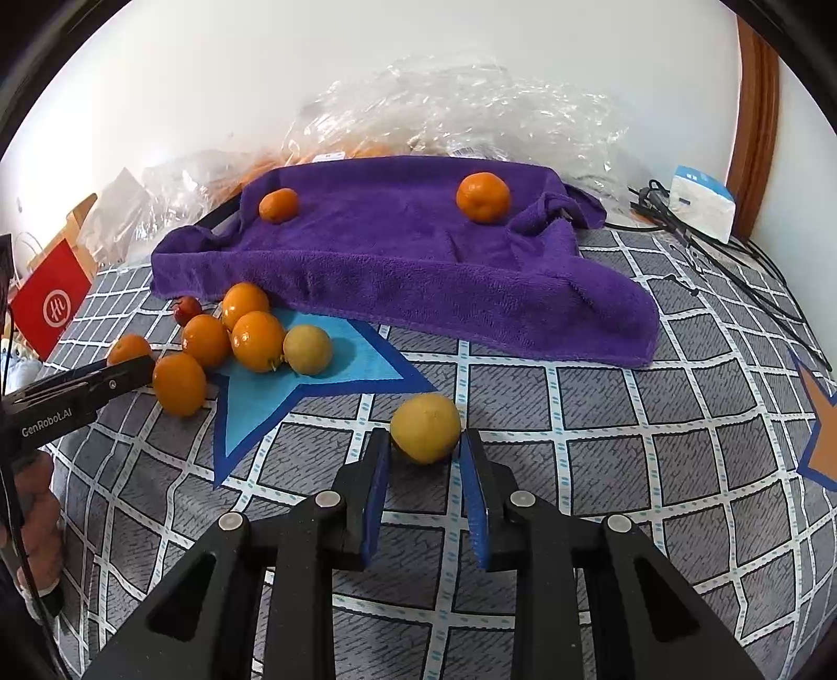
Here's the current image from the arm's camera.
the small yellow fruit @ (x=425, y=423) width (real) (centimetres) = 2.5
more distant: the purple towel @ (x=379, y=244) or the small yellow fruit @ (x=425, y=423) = purple towel
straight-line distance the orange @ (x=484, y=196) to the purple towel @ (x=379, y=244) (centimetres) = 8.5
